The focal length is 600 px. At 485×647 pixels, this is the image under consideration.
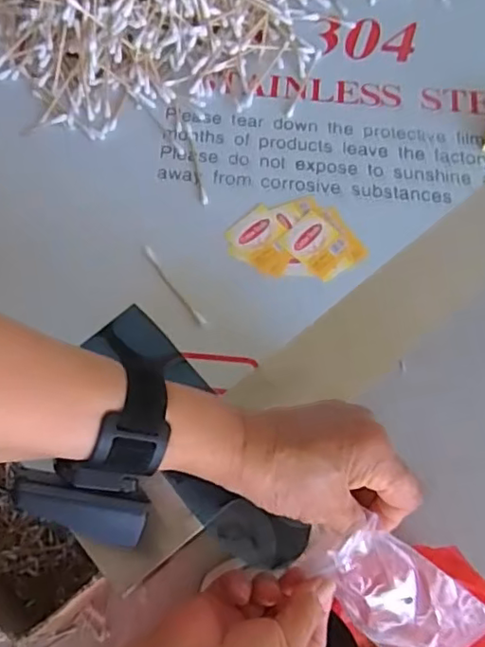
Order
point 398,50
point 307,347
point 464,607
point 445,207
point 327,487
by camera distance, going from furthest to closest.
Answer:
point 398,50
point 445,207
point 307,347
point 464,607
point 327,487

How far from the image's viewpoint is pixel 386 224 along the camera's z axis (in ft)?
1.485

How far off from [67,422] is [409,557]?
21.9 cm

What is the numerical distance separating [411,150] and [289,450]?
284mm

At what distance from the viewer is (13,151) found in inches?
18.09

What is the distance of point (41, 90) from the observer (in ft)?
1.550

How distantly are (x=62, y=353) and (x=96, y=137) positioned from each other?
9.87 inches

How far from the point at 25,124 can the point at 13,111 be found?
0.060 feet

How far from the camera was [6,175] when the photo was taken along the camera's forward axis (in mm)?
451

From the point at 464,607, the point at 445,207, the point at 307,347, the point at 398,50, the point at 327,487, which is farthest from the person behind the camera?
the point at 398,50

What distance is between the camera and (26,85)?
47.7cm

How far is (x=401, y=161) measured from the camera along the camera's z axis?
1.561 ft

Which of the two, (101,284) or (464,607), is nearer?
(464,607)

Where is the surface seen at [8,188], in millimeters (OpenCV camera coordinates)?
(-178, -103, 448)

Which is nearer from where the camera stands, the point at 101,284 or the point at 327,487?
the point at 327,487

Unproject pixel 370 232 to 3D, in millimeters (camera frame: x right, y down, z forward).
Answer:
(94, -67, 449)

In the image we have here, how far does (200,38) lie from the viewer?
48.5cm

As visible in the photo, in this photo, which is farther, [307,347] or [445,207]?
[445,207]

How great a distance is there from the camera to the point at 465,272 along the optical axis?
1.406 ft

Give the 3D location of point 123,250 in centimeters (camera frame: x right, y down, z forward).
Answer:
(-8.6, -5.3, 43.0)

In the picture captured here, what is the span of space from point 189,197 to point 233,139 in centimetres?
6.2

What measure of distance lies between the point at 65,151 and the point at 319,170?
7.74 inches

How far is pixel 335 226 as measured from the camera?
1.466 feet
